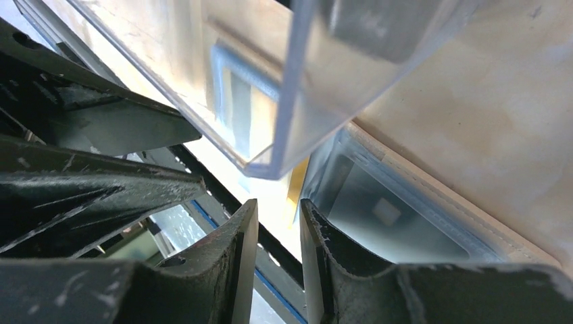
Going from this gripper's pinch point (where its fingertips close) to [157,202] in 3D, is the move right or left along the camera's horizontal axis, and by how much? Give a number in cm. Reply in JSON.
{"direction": "left", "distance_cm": 5.6}

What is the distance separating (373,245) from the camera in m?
0.133

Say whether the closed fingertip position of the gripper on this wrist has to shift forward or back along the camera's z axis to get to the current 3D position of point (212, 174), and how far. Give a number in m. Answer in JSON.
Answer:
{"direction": "forward", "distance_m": 0.116}

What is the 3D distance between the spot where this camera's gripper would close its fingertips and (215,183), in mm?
142

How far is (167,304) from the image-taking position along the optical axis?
41mm

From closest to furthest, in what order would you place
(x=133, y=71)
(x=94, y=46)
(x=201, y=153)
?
1. (x=201, y=153)
2. (x=133, y=71)
3. (x=94, y=46)

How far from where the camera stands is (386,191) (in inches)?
4.36

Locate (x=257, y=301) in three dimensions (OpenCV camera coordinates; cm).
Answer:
(-3.8, 17.7, 37.4)

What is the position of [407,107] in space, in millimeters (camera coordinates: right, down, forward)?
(36, -17, 88)

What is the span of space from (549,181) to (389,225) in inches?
2.25

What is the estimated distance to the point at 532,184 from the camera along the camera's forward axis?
7.4 cm

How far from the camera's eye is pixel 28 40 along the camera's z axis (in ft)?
0.399

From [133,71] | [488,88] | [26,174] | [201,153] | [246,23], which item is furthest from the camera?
[133,71]

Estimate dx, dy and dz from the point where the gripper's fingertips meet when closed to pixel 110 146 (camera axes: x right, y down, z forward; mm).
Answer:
(-91, -30, 8)

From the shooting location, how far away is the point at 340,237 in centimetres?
9.4

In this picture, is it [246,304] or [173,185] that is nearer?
[246,304]

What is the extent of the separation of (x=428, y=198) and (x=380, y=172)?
0.018 m

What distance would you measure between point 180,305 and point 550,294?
0.048 metres

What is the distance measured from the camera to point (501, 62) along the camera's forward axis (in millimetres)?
65

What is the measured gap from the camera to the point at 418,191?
100 millimetres

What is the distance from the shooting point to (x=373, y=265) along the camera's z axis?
7.0 centimetres

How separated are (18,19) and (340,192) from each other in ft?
2.155

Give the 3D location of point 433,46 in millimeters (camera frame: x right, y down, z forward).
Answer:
(37, -29, 72)

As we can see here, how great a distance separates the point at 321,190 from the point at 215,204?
7.01 inches

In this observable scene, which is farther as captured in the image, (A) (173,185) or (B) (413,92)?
(A) (173,185)

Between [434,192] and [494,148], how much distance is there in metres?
0.025

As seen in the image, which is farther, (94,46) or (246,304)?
(94,46)
